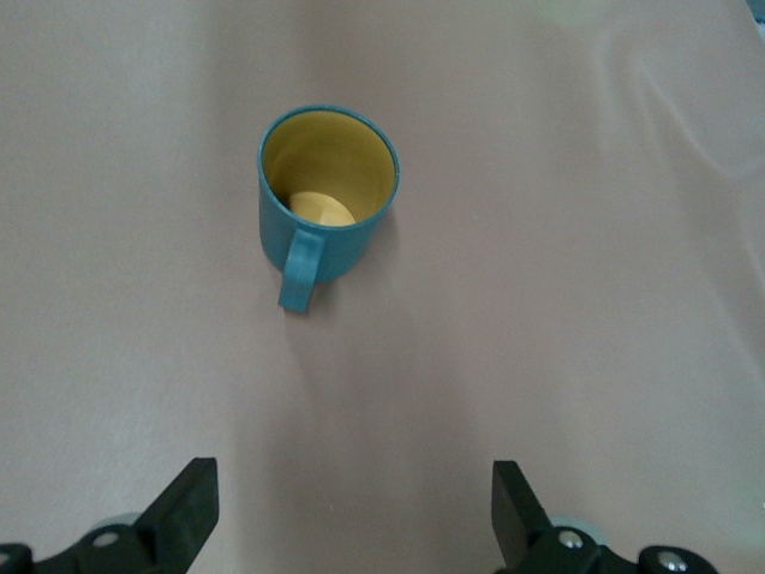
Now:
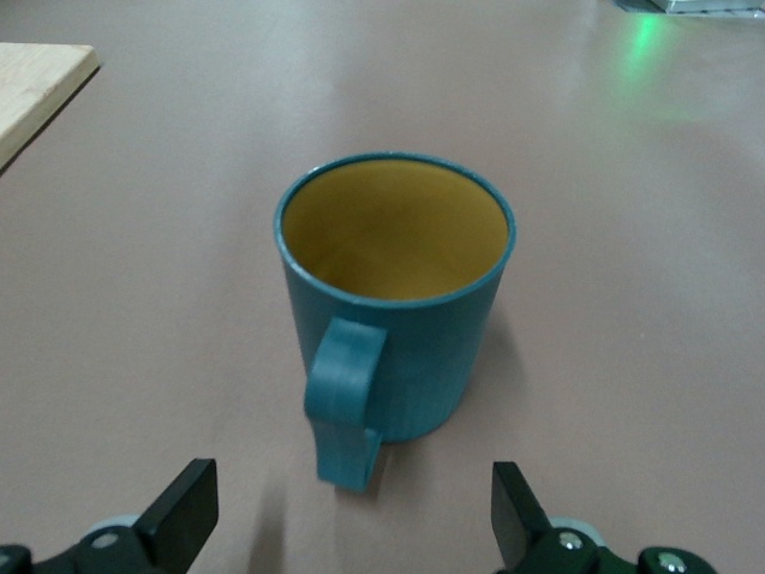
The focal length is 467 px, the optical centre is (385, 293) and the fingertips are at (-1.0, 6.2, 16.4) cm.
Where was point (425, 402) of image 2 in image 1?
[339, 264]
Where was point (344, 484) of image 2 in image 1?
[292, 308]
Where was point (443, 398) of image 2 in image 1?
[349, 260]
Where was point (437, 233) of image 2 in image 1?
[350, 156]
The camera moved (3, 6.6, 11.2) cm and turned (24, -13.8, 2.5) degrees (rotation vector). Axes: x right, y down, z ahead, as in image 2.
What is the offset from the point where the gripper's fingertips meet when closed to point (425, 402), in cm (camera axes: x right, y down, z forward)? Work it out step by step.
Same point in image 1: (339, 264)
Lens distortion: small
Corrected for the turn = (339, 264) rotated by (-24, 13.8, -2.5) degrees = (458, 468)
Shift in y = 468 - 402 = 66 px
Pixels from centre = 468 - 293 = 175 px
Depth = (focal length * move down - pixels from centre * move ahead) / shift = (467 * 6.6 - 175 * 11.2) / 66 = (3082.2 - 1960) / 66 = 1122.2 / 66 = 17.0 cm
Right of the camera = (x - centre x) * depth / focal length = (425 - 385) * 17.0 / 467 = 1.5 cm
Down from the camera = (y - centre y) * depth / focal length = (402 - 293) * 17.0 / 467 = 4.0 cm
From the fingertips = (right, down, depth) - fingertips = (1.5, 4.0, 17.0) - (-1.0, 6.2, 16.4) = (2.5, -2.2, 0.6) cm
Would closing now pinch that exact spot? no
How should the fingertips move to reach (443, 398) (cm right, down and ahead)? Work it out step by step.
Same point in image 1: (349, 260)
Lens distortion: small
Corrected for the turn = (349, 260) rotated by (-24, 13.8, -2.5) degrees = (468, 463)
Shift in y = 463 - 398 = 65 px
Pixels from centre = 463 - 293 = 170 px
Depth = (focal length * move down - pixels from centre * move ahead) / shift = (467 * 6.6 - 170 * 11.2) / 65 = (3082.2 - 1904) / 65 = 1178.2 / 65 = 18.1 cm
Right of the camera = (x - centre x) * depth / focal length = (443 - 385) * 18.1 / 467 = 2.2 cm
Down from the camera = (y - centre y) * depth / focal length = (398 - 293) * 18.1 / 467 = 4.1 cm
From the fingertips = (right, down, depth) - fingertips = (2.2, 4.1, 18.1) - (-1.0, 6.2, 16.4) = (3.2, -2.1, 1.7) cm
Would closing now pinch that exact spot? no
